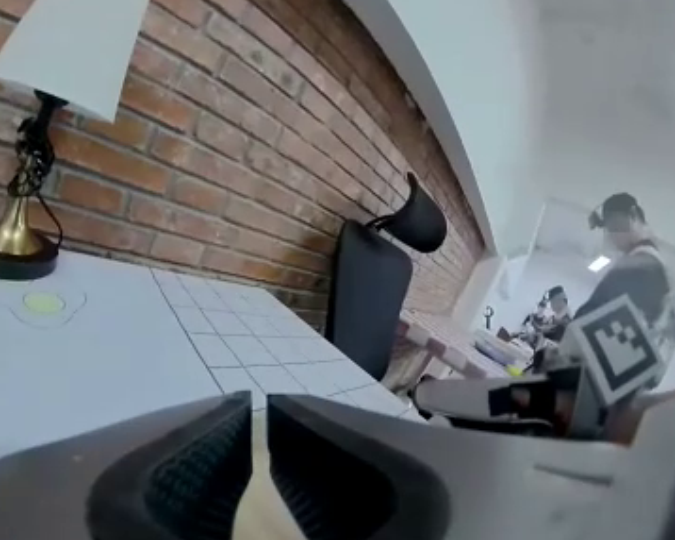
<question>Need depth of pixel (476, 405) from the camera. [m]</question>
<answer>0.202 metres</answer>
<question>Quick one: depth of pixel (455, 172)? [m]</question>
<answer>1.253 metres</answer>
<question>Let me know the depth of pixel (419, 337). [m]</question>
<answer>1.245 metres</answer>
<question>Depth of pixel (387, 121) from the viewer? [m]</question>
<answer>0.827 metres</answer>
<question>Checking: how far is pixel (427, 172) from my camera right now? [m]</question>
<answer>1.153 metres</answer>
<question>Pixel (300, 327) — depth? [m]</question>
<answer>0.556 metres</answer>
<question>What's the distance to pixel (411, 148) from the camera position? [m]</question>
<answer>0.990 metres</answer>
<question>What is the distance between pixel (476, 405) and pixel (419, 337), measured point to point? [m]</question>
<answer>1.088 metres</answer>
